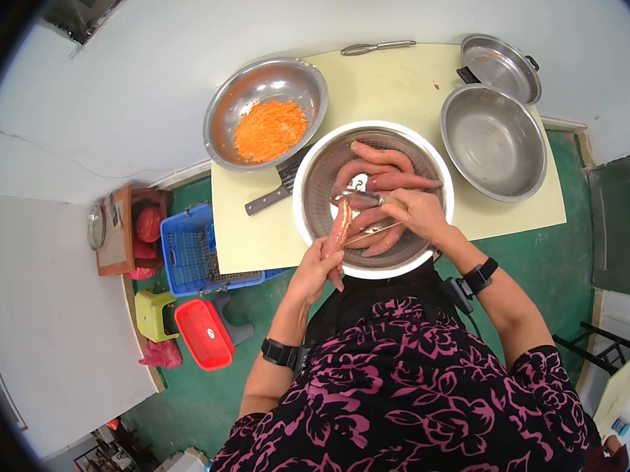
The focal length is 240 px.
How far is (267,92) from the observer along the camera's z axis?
0.54m

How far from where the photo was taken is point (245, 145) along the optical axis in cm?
57.7

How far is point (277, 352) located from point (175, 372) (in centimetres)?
181.9

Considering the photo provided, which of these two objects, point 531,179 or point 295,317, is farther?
point 531,179

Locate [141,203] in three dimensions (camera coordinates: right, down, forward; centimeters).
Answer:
(-111.0, -20.5, 123.7)

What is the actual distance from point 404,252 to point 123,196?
1490 millimetres

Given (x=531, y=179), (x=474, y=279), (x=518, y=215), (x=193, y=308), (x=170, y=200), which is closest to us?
(x=474, y=279)

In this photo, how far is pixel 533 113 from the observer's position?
0.42m

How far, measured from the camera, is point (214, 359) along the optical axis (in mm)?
1089

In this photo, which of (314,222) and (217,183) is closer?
(314,222)

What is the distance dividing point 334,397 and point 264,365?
18.6 cm

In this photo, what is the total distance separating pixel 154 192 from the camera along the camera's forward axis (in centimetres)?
137.9

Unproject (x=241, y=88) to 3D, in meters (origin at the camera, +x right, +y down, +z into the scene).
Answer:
(-0.208, -0.398, 0.549)

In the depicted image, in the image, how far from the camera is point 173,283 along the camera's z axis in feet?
3.59

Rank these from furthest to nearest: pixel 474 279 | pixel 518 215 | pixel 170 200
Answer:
pixel 170 200, pixel 518 215, pixel 474 279

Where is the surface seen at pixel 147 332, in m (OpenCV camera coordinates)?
(-1.191, 0.659, 1.291)

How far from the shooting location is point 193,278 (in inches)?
48.44

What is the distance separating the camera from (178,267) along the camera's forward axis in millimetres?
1163

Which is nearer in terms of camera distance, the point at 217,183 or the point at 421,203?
the point at 421,203

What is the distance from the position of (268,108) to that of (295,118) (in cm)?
8.4

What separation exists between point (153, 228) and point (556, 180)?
77.41 inches

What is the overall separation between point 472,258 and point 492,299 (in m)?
0.07

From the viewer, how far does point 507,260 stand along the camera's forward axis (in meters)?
1.01
